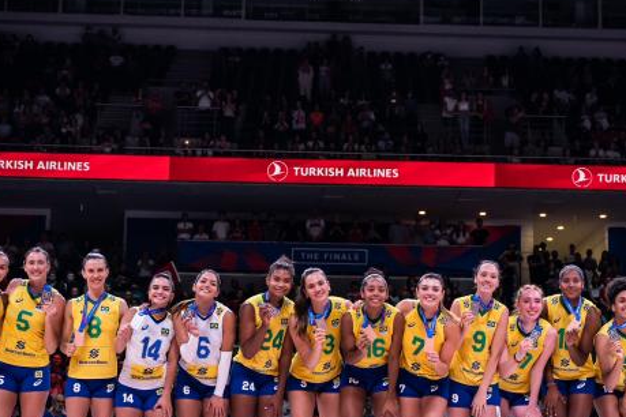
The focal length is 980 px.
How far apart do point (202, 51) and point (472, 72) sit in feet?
27.7

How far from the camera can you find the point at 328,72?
2824 cm

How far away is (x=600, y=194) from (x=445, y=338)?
54.7 ft

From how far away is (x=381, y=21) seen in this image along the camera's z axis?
31.3 meters

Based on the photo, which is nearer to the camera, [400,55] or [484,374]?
[484,374]

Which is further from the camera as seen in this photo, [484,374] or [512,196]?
[512,196]

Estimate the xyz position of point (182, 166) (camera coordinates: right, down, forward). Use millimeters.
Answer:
(-3020, -956, 23053)

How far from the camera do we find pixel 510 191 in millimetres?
24135

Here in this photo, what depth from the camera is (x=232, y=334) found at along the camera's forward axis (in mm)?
8681

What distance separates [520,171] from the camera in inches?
899

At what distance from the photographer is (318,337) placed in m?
8.52

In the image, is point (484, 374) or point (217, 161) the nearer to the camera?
point (484, 374)

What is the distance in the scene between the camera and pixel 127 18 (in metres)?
31.5

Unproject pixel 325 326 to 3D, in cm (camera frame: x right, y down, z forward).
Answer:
(11, 105, 872)

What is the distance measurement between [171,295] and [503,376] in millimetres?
3114

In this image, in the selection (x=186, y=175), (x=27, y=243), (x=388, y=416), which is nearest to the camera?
(x=388, y=416)

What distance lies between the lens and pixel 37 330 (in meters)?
8.84

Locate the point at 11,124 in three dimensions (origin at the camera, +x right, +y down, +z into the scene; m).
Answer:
(-7.65, -2.12, 25.65)

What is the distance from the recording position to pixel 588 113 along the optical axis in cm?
2717

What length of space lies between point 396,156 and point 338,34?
29.1 feet

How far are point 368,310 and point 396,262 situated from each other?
1689 cm

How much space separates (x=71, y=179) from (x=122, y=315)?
14.7 meters

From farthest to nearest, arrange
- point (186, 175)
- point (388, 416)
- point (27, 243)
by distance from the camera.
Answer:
1. point (27, 243)
2. point (186, 175)
3. point (388, 416)
